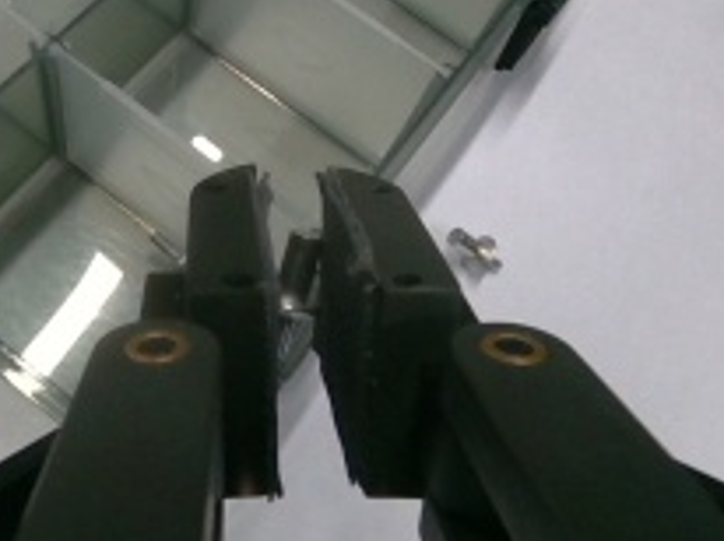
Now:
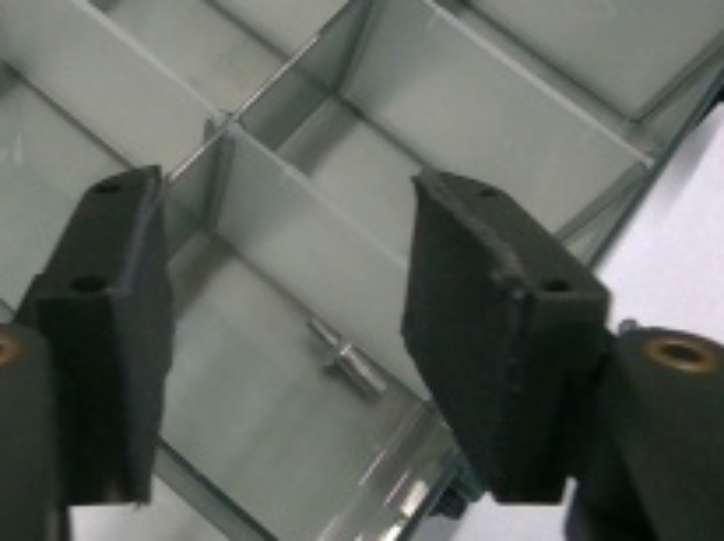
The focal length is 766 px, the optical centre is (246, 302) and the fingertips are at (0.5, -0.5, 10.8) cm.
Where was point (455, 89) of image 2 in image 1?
[280, 14]
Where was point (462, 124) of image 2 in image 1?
[289, 46]
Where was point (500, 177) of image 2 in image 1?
[333, 99]
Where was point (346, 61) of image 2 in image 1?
out of view
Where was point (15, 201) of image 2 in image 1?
out of view
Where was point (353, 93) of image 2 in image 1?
[200, 27]
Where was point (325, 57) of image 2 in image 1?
out of view
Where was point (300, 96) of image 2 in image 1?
[137, 26]
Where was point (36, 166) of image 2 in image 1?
out of view
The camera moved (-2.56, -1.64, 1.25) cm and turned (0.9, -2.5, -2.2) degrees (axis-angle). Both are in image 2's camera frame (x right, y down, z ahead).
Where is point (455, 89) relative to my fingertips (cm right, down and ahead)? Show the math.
Match in image 1: (280, 14)
Lens distortion: small
Without the rotation = (280, 14) rotated by (-0.9, 2.5, 2.2) degrees = (324, 29)
Disparity in x = 324 - 455 = -131 px
Pixels from centre = 324 - 246 = 78 px
Depth = (focal length × move right - pixels from centre × move ahead) / disparity = (766 × (-2.56) - 78 × 1.25) / (-131) = (-1960.96 - 97.5) / (-131) = -2058.46 / (-131) = 15.7 cm
Right of the camera = (x - centre x) × depth / focal length = (455 - 246) × 15.7 / 766 = 4.3 cm
Down from the camera = (y - centre y) × depth / focal length = (89 - 302) × 15.7 / 766 = -4.4 cm
From the fingertips = (right, down, depth) - fingertips = (4.3, -4.4, 15.7) - (0.5, -0.5, 10.8) = (3.8, -3.9, 4.9) cm
Would closing now pinch that exact spot? no
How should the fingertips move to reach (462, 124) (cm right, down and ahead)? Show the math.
Match in image 1: (289, 46)
Lens distortion: small
Without the rotation = (289, 46) rotated by (-0.9, 2.5, 2.2) degrees = (332, 61)
Disparity in x = 332 - 462 = -130 px
Pixels from centre = 332 - 246 = 86 px
Depth = (focal length × move right - pixels from centre × move ahead) / disparity = (766 × (-2.56) - 86 × 1.25) / (-130) = (-1960.96 - 107.5) / (-130) = -2068.46 / (-130) = 15.9 cm
Right of the camera = (x - centre x) × depth / focal length = (462 - 246) × 15.9 / 766 = 4.5 cm
Down from the camera = (y - centre y) × depth / focal length = (124 - 302) × 15.9 / 766 = -3.7 cm
From the fingertips = (right, down, depth) - fingertips = (4.5, -3.7, 15.9) - (0.5, -0.5, 10.8) = (4.0, -3.2, 5.1) cm
Would closing now pinch that exact spot? no
